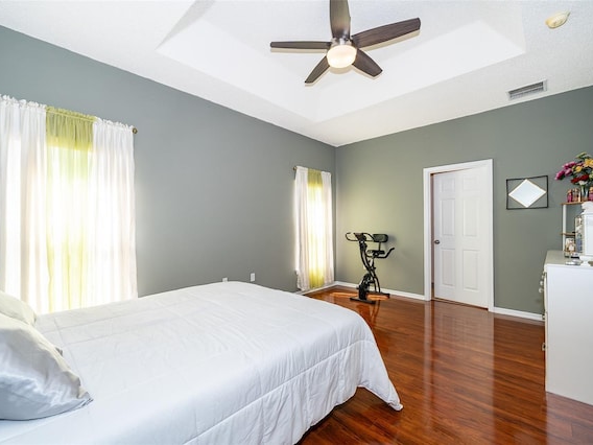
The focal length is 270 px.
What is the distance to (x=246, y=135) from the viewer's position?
13.3 ft

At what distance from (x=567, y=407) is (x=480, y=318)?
187 cm

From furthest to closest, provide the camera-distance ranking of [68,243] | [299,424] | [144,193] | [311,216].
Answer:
[311,216] → [144,193] → [68,243] → [299,424]

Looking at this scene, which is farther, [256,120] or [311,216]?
[311,216]

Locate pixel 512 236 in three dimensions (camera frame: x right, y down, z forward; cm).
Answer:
(294, 19, 386)

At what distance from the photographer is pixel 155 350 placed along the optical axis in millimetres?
1282

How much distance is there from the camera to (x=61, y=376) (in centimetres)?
90

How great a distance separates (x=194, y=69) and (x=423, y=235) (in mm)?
4030

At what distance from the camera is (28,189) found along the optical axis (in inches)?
89.2

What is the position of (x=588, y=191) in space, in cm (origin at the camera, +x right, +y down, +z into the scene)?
(325, -34, 318)

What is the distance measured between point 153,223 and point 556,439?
367 cm

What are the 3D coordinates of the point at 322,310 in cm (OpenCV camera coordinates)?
(17, 60, 188)

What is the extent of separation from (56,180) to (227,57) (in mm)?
2117

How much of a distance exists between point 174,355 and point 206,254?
7.92 feet

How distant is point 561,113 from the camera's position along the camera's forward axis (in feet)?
11.6

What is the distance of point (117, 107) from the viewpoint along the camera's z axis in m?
2.81

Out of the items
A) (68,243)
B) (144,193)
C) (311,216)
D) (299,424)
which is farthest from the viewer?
(311,216)

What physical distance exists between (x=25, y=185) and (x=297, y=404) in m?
2.76

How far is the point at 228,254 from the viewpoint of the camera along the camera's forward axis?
12.5 ft

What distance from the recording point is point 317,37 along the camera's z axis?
305cm

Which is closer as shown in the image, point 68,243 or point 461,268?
point 68,243

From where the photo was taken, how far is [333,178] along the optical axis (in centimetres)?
570

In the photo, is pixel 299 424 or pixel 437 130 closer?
pixel 299 424
